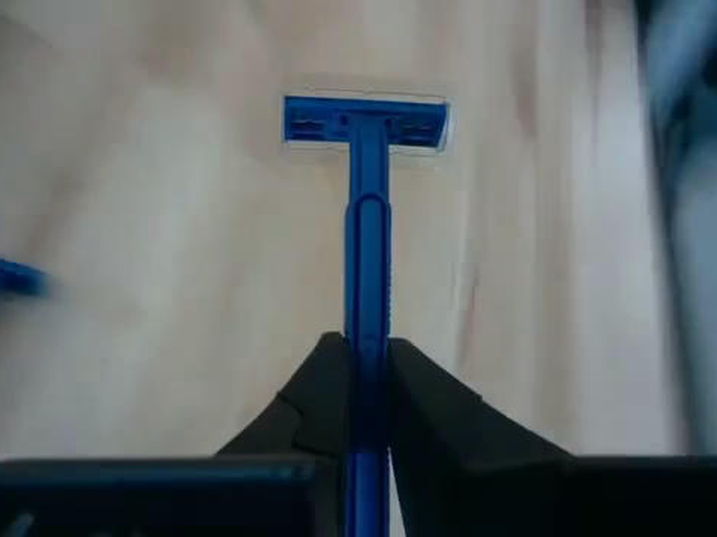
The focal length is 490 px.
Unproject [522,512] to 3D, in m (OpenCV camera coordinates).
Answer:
(0.015, 0.023, 0.045)

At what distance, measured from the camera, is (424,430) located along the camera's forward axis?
0.071m

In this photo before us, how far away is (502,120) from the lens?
11.56 inches

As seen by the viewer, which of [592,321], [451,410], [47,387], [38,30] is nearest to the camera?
[451,410]

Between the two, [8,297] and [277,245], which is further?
[277,245]

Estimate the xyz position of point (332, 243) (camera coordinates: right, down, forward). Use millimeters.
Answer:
(-12, -11, 216)

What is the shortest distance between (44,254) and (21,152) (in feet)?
0.142

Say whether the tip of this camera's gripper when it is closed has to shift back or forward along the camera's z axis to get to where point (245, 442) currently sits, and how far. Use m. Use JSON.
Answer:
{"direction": "back", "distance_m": 0.049}

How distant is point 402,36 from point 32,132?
0.670 feet

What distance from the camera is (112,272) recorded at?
17.3 centimetres

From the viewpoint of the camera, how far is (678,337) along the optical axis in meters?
0.285

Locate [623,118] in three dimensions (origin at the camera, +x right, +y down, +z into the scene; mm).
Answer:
(180, -102, 344)

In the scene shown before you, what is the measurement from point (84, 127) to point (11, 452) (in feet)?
0.409

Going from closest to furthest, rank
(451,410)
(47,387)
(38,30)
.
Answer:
(451,410) → (47,387) → (38,30)

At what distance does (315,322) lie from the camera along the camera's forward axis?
0.199 m

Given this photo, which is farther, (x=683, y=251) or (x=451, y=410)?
(x=683, y=251)

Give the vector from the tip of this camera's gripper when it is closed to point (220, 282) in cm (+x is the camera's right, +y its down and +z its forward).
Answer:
(-5.6, -1.4, 7.9)

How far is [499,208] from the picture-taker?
0.266 metres

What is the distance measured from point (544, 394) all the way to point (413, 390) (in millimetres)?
177

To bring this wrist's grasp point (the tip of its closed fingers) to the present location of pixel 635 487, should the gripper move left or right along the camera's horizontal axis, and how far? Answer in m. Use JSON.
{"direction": "right", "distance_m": 0.019}

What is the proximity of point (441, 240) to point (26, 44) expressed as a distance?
20.3cm

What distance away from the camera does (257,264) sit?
7.78 inches

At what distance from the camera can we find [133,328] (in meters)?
0.169

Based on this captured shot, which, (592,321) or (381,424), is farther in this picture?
(592,321)

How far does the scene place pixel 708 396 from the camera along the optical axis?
0.904 feet

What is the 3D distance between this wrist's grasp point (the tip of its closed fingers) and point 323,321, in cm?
9.2

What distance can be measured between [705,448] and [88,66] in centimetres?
34.9
